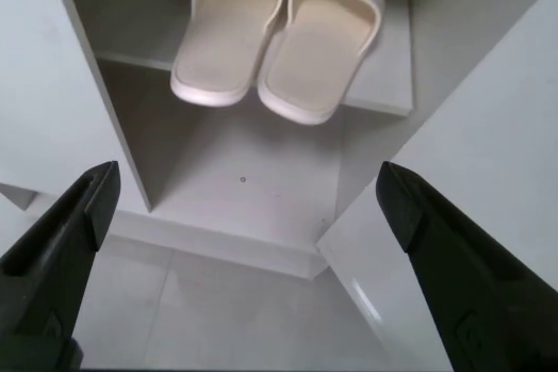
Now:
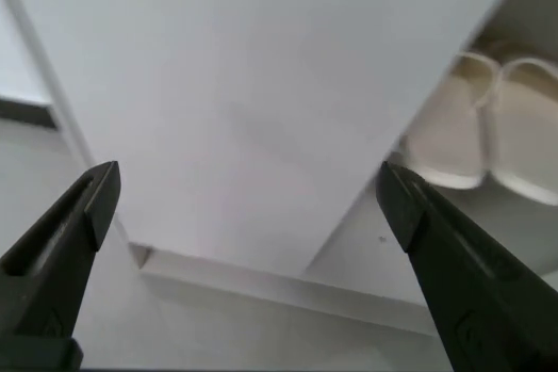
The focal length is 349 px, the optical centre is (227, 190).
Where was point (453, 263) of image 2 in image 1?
on the gripper
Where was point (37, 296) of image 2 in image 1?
on the gripper
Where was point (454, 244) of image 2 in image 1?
on the gripper
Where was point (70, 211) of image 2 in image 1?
on the gripper
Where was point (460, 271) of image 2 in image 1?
on the gripper
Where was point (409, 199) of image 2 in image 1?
on the gripper
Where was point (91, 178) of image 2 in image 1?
on the gripper
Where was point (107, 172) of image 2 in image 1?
on the gripper
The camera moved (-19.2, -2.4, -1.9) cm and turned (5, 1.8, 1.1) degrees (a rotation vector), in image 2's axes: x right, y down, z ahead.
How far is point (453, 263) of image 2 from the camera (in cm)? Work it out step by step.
Same point in image 1: it moves with the camera, so can't triangulate
Depth ≈ 8.5 cm
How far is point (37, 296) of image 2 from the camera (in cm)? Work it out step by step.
Same point in image 1: it moves with the camera, so can't triangulate
Depth ≈ 7.1 cm
